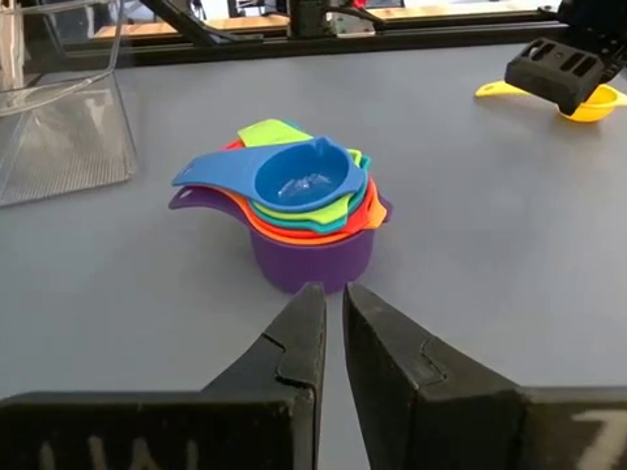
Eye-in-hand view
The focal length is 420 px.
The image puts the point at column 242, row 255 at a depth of 0.306 metres.
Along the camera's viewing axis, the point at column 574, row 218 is 0.319 metres out.
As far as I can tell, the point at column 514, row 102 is 0.452 metres from the camera.
